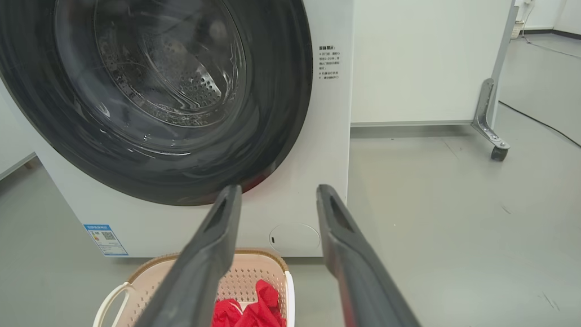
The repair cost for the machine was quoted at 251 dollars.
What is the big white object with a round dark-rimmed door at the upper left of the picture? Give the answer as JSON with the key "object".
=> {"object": "front-loading washing machine"}
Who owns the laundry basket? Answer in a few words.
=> Can't tell from the photo.
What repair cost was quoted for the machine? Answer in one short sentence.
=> The quoted repair cost was 251 dollars.
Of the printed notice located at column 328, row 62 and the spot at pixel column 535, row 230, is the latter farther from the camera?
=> yes
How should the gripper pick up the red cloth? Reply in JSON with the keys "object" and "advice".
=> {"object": "red cloth", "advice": "Lower the open fingers over a raised fold, close them gently, and lift slowly so it doesn't snag on the basket."}
